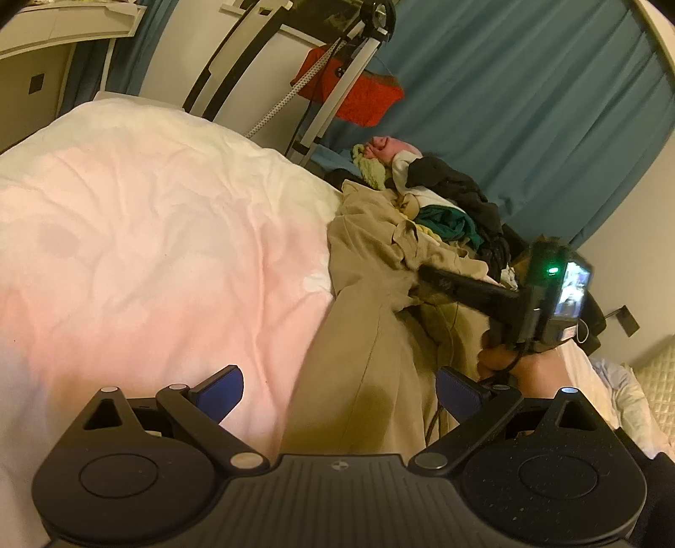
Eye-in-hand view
Find the distance between the spot at (198, 55) and the camera.
A) 0.47 m B) 0.72 m C) 1.11 m
=> C) 1.11 m
Please tell me the depth of the spot at (105, 257) as seen from the camera.
A) 0.34 m B) 0.05 m C) 0.18 m D) 0.10 m
=> C) 0.18 m
what depth is the spot at (320, 273) at
A) 0.16 m B) 0.31 m
=> B) 0.31 m
